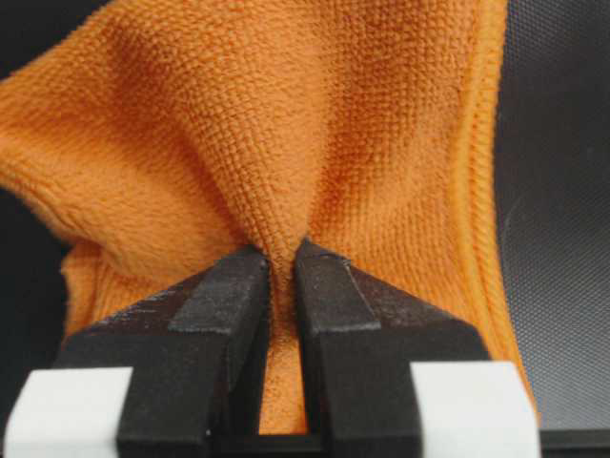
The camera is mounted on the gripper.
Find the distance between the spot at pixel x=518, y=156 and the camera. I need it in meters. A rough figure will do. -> About 0.17 meters
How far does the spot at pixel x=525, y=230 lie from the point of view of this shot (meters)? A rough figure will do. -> About 0.17 meters
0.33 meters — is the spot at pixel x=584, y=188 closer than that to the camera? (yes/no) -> Yes
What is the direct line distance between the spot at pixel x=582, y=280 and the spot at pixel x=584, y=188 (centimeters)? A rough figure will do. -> About 3 centimeters
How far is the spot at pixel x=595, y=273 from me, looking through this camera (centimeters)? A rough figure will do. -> About 18 centimeters
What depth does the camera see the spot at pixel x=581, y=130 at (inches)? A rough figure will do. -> About 7 inches
